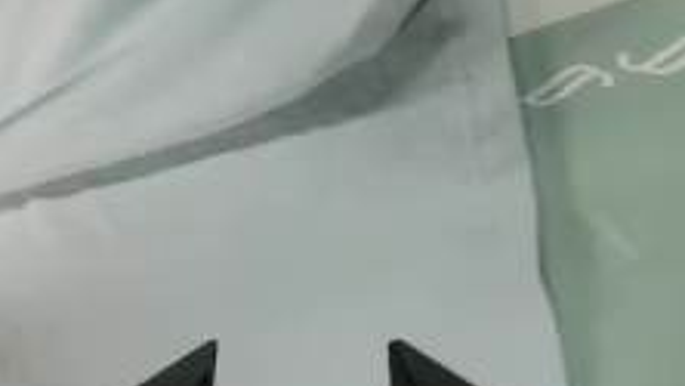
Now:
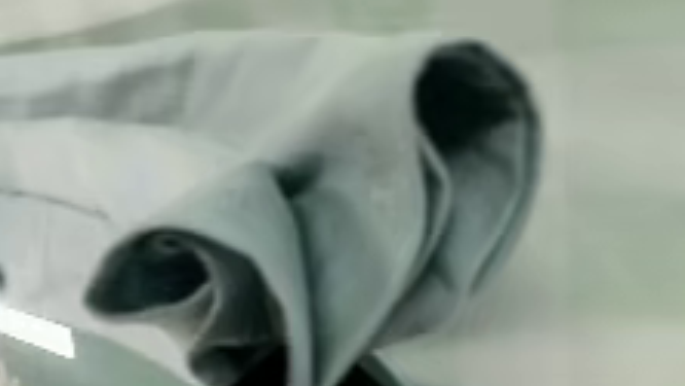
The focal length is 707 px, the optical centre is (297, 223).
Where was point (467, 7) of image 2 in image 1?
out of view
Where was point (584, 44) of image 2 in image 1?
out of view
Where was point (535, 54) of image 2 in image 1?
out of view
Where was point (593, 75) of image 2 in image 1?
out of view
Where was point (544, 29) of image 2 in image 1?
out of view
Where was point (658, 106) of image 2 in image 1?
out of view
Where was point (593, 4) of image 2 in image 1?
out of view
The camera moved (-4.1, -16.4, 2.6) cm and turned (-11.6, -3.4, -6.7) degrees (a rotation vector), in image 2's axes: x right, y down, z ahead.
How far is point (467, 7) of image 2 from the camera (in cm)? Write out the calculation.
Match in image 1: out of view, so can't triangulate
Depth by eye: about 21.4 cm
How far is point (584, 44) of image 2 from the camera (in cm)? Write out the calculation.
Match in image 1: out of view, so can't triangulate
Depth by eye: about 19.4 cm
